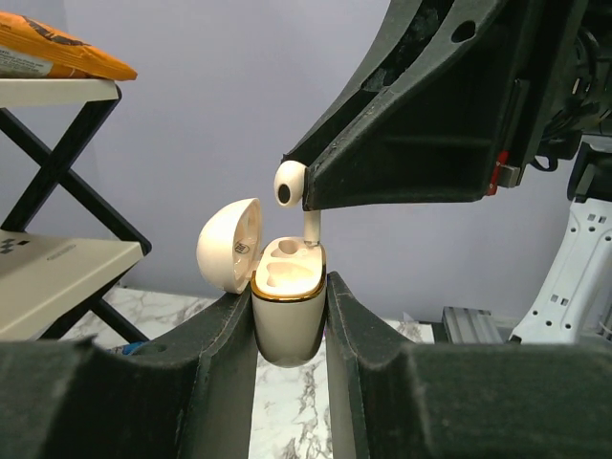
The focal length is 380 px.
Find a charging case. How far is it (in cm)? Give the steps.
Location: (285, 274)
Edges: (223, 208), (320, 339)
Apparent size = sqrt((320 - 223)^2 + (339 - 208)^2) = 163 px
Physical size ≈ 5.0 cm
Distance = focal length * physical size / apparent size = 380 * 5.0 / 163 = 11.7 cm
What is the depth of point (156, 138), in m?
0.738
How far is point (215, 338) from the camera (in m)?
0.083
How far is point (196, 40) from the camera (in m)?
0.658
